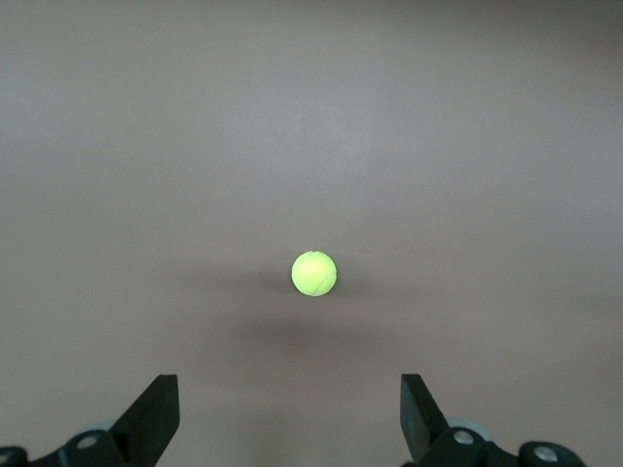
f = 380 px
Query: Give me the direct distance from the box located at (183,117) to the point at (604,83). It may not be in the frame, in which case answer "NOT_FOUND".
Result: NOT_FOUND
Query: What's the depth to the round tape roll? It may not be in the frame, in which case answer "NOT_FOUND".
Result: NOT_FOUND
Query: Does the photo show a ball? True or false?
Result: true
